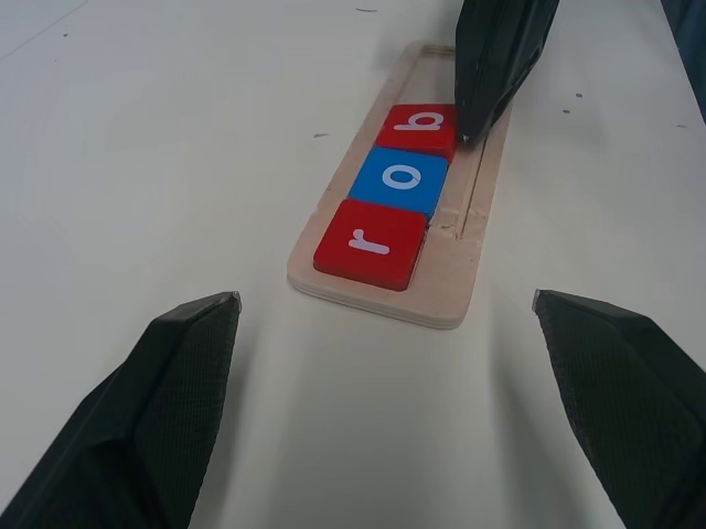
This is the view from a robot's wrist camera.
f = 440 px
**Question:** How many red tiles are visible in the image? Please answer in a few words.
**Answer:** Two red tiles.

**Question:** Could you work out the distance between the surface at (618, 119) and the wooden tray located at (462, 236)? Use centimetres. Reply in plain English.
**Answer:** The straight-line distance between the surface at (618, 119) and the wooden tray located at (462, 236) is 10.5 centimeters.

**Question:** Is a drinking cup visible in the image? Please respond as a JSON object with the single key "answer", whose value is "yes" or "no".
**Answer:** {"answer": "no"}

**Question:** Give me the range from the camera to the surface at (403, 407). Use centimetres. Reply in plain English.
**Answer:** The distance from the camera to the surface at (403, 407) is 11.2 centimeters.

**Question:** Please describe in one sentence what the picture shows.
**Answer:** A light wooden tray holding red and blue letter tiles rests on a white surface, with a dark pointed object touching it at the top and a gripper's dark fingers visible in the lower corners.

